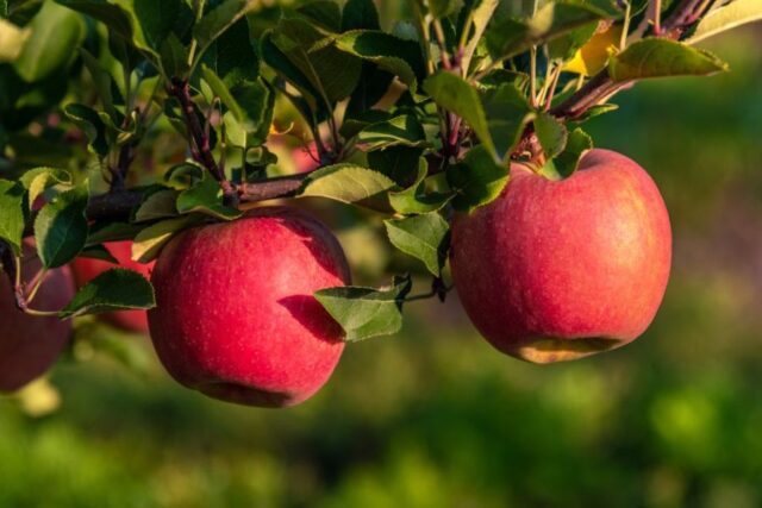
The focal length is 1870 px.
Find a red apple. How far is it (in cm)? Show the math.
Position in the image: (566, 259)
Edges: (468, 312), (663, 207)
Size in pixels = √((663 − 468)² + (312 − 207)²) = 221 px
True size ≈ 8.4 cm
Distance = focal length × true size / size in pixels = 1870 × 8.4 / 221 = 71.1 cm
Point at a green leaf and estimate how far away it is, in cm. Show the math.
Position in the image: (662, 61)
Edges: (609, 62), (724, 62)
Size in pixels = 724 − 609 = 115 px
True size ≈ 4.0 cm
Distance = focal length × true size / size in pixels = 1870 × 4.0 / 115 = 65.0 cm
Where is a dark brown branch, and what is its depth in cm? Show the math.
Position in the image: (195, 130)
Edges: (175, 80), (226, 192)
Size in pixels = √((226 − 175)² + (192 − 80)²) = 123 px
True size ≈ 4.6 cm
Distance = focal length × true size / size in pixels = 1870 × 4.6 / 123 = 69.9 cm
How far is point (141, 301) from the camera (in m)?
0.692
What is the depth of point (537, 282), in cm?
70.6
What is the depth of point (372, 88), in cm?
75.0
